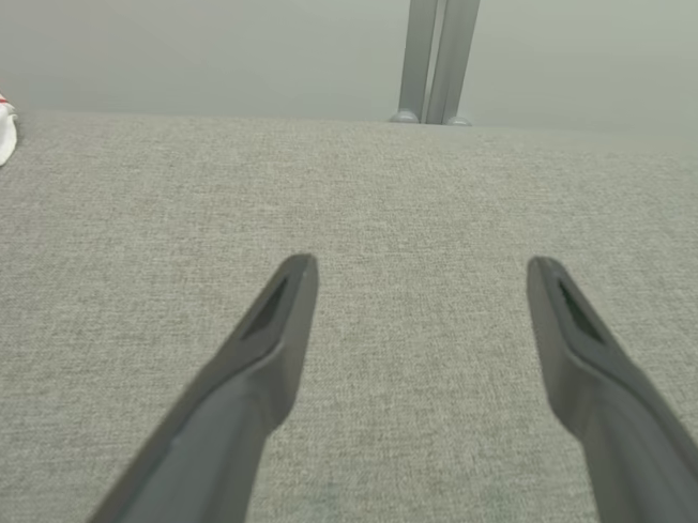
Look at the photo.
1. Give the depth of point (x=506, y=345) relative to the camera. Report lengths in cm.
18.9
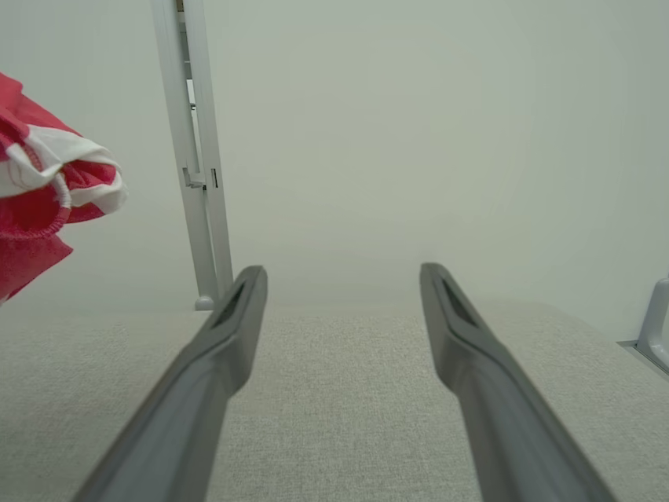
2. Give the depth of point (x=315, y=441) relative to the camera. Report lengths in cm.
28.6
